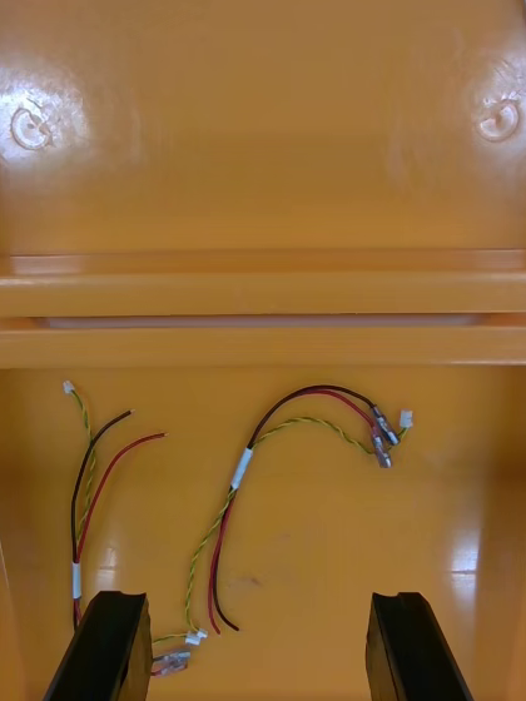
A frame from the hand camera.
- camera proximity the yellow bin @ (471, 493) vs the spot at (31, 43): the spot at (31, 43)
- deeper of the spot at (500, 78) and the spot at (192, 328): the spot at (500, 78)
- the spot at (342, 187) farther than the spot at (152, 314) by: 1.9 inches
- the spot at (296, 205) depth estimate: 9.1 inches
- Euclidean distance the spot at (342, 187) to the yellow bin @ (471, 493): 6.8 inches
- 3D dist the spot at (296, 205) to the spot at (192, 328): 3.4 inches
